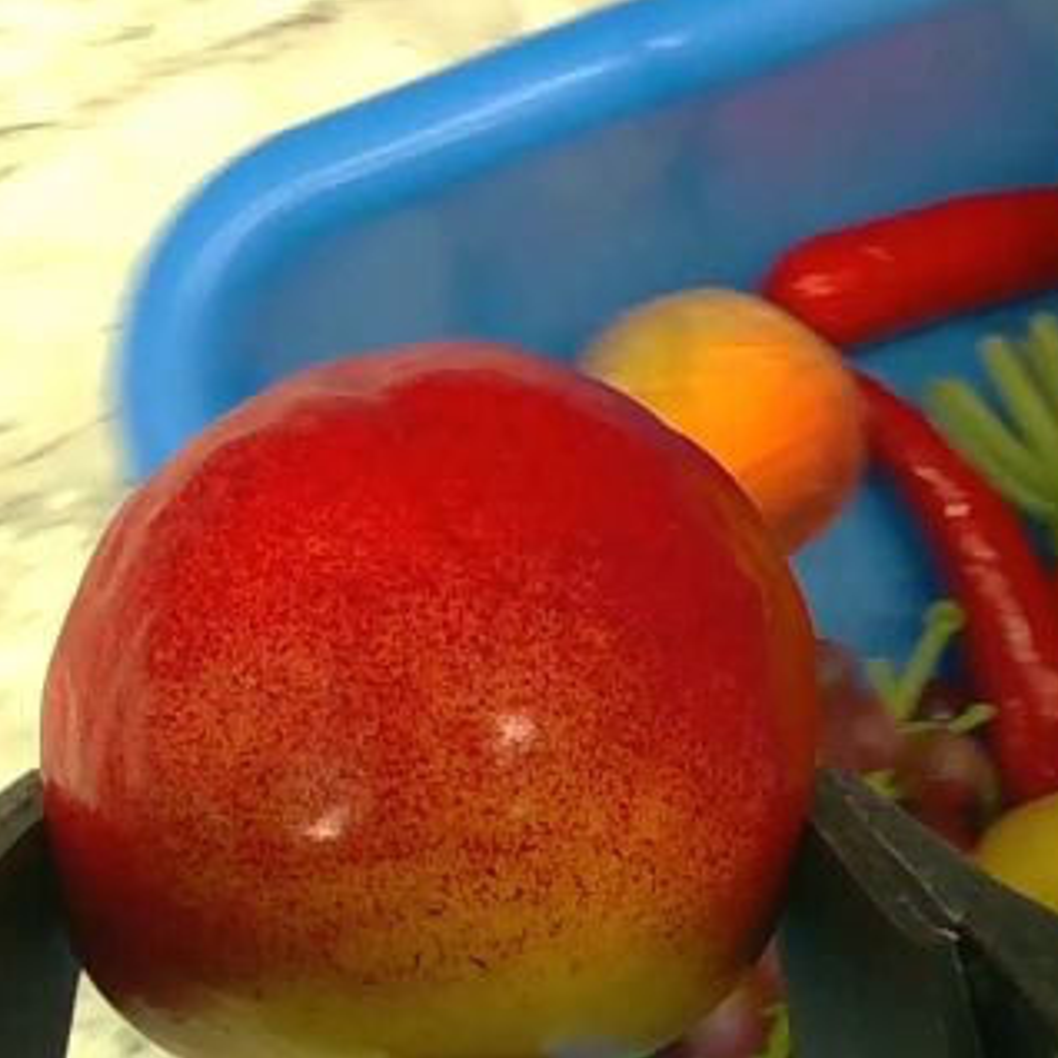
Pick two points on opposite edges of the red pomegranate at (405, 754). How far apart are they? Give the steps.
Actual size: about 6.4 cm
Opposite edges: (101, 549), (736, 977)
Apparent size = sqrt((736 - 101)^2 + (977 - 549)^2) = 766 px
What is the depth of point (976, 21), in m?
0.251
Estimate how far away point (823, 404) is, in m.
0.293
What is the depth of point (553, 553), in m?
0.113
